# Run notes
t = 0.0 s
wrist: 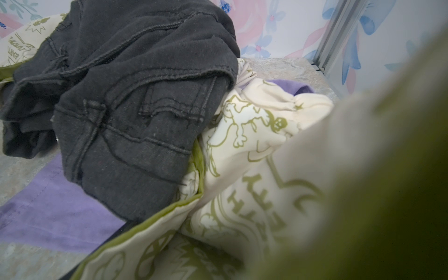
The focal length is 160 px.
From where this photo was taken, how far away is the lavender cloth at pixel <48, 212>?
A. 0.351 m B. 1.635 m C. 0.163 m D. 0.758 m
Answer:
C
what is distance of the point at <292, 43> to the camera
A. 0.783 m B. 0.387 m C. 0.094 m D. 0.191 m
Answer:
B
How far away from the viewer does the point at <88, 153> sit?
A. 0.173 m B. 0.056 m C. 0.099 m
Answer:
C
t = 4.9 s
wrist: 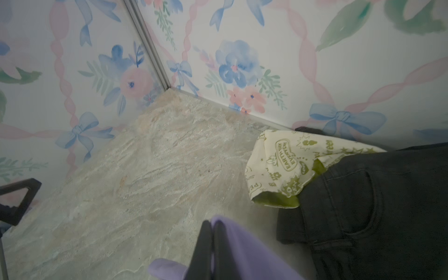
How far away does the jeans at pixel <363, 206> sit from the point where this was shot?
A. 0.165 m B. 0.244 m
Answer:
B
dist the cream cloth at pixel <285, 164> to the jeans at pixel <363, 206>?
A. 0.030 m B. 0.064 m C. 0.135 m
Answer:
C
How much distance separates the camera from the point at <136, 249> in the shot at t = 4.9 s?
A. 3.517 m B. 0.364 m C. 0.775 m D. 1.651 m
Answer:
B
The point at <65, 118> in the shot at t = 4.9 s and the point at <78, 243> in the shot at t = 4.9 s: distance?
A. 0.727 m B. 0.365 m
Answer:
B
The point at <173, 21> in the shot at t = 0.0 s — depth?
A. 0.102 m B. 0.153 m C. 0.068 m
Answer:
B
